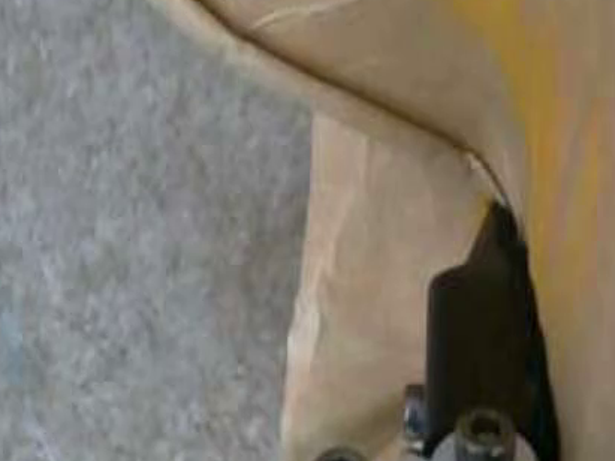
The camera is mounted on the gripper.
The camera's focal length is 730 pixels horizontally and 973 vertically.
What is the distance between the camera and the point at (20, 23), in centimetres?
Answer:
Close to 23.2 cm.
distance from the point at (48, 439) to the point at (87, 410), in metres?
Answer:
It's about 0.016 m.
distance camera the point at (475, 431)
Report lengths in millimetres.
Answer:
Close to 94 mm.
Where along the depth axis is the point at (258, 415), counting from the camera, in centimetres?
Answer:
Maybe 20.9 cm.
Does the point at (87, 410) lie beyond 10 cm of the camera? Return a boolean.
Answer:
True
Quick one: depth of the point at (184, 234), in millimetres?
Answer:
Around 214 mm.
